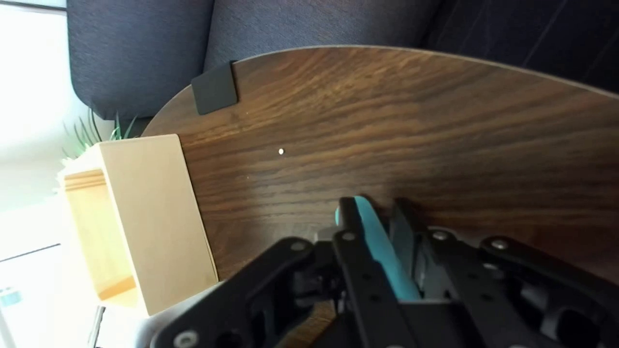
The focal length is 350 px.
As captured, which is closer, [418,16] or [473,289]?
[473,289]

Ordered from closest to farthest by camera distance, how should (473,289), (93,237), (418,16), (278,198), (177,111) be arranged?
(473,289) → (278,198) → (177,111) → (93,237) → (418,16)

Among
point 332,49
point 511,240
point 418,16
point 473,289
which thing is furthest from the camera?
point 418,16

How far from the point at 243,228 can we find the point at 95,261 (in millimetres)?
186

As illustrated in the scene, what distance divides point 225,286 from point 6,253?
129.7 centimetres

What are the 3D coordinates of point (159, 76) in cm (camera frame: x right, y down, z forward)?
(-51.3, -33.8, 119.6)

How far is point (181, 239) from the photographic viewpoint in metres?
0.291

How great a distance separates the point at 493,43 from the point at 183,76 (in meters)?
0.993

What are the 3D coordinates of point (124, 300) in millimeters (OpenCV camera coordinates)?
(-171, 113, 323)

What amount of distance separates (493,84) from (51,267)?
1.358 metres

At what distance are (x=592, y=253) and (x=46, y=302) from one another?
54.33 inches

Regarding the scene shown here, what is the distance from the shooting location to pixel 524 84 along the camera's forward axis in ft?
0.431

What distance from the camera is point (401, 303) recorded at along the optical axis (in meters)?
0.096

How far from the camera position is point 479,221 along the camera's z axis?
0.157 metres

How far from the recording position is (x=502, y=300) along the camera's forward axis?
0.087 metres

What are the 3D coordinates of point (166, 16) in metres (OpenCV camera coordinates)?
(-0.443, -0.487, 1.077)

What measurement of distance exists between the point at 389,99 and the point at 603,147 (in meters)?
0.084

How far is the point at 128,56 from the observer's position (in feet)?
3.588

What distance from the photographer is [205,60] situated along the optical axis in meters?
1.283

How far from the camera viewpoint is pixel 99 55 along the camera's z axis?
1.045 m

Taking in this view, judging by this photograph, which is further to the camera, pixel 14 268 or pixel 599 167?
pixel 14 268

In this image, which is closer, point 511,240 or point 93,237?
point 511,240

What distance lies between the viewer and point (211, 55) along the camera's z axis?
1.256 m
